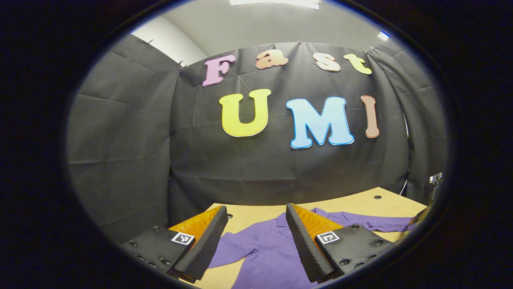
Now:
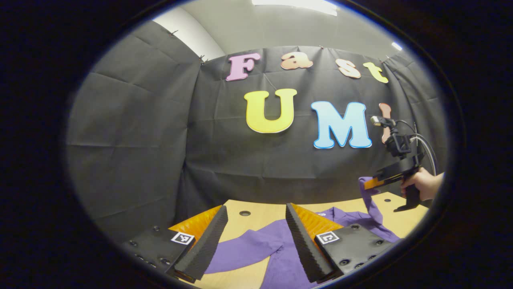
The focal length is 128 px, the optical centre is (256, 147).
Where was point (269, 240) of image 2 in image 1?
[244, 243]
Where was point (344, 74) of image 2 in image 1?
[322, 68]
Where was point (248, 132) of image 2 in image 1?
[225, 137]
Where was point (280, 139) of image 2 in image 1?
[256, 141]
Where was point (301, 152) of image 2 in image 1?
[279, 153]
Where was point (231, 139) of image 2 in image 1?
[209, 145]
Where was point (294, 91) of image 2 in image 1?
[268, 91]
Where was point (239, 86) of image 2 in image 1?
[215, 91]
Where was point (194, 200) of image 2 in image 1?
[184, 204]
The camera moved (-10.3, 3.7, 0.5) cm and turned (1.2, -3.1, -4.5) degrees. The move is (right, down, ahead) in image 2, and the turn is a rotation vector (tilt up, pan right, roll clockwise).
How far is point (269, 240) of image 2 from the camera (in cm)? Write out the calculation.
In image 1: (244, 243)
Lens distortion: too large to triangulate
Depth by eye ≈ 35.9 cm
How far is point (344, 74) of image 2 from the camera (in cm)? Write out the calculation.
In image 1: (322, 68)
Lens distortion: too large to triangulate
Depth by eye ≈ 58.8 cm
